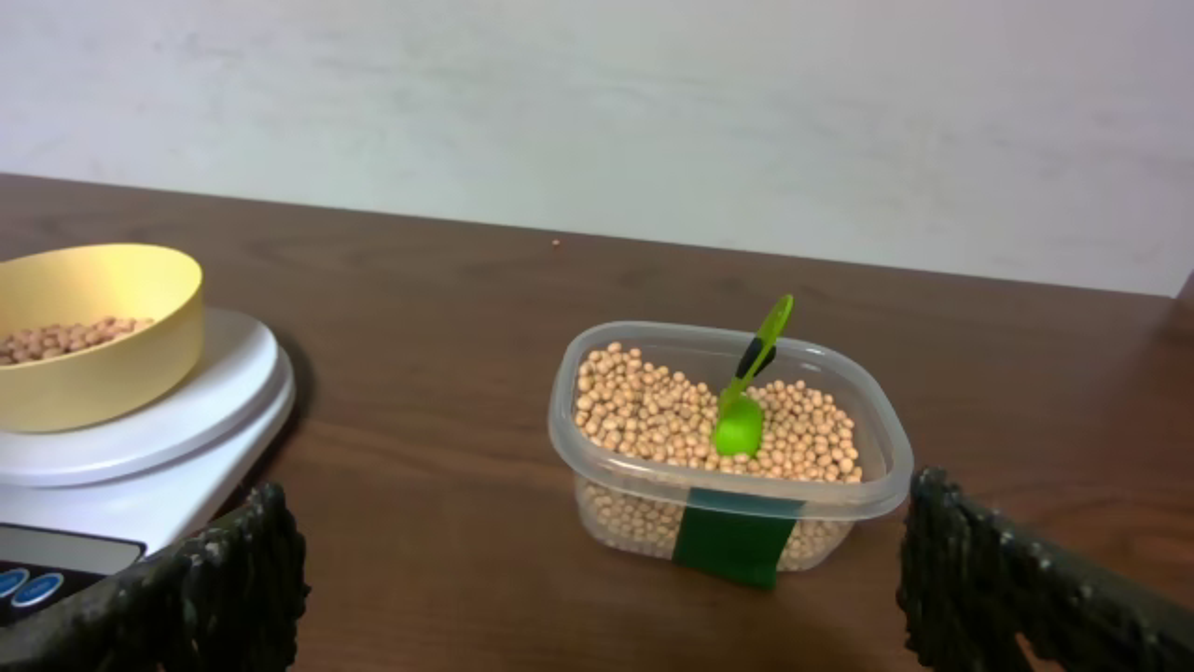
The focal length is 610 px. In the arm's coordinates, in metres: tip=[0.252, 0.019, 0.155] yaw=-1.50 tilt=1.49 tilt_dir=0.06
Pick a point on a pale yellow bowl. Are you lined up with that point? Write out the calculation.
Pale yellow bowl: at (71, 286)
Where the gripper would land if lowered straight down: below the image
Gap right in the image ≈ -0.280 m
Gap up in the image ≈ 0.231 m
Image right, in the arm's axes = (cos(yaw), sin(yaw)) = (cos(-1.50), sin(-1.50)) = (0.071, -0.997)
Image up, in the arm's axes = (-sin(yaw), cos(yaw)) = (0.997, 0.071)
Move = gap right × image right + gap up × image up = -0.280 × (0.071, -0.997) + 0.231 × (0.997, 0.071) = (0.210, 0.296) m
New position = tip + move = (0.252, 0.019) + (0.210, 0.296) = (0.462, 0.315) m
Distance to move = √(0.210² + 0.296²) = 0.363 m
Lined up (within 0.02 m)? 0.363 ≥ 0.02, so no
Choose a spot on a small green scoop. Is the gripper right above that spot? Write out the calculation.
Small green scoop: at (739, 413)
Where the gripper would land if lowered straight down: below the image
Gap right in the image ≈ 0.079 m
Gap up in the image ≈ 0.175 m
Image right, in the arm's axes = (cos(yaw), sin(yaw)) = (cos(-1.50), sin(-1.50)) = (0.071, -0.997)
Image up, in the arm's axes = (-sin(yaw), cos(yaw)) = (0.997, 0.071)
Move = gap right × image right + gap up × image up = 0.079 × (0.071, -0.997) + 0.175 × (0.997, 0.071) = (0.180, -0.066) m
New position = tip + move = (0.252, 0.019) + (0.180, -0.066) = (0.432, -0.047) m
Distance to move = √(0.180² + (-0.066)²) = 0.192 m
Lined up (within 0.02 m)? 0.192 ≥ 0.02, so no
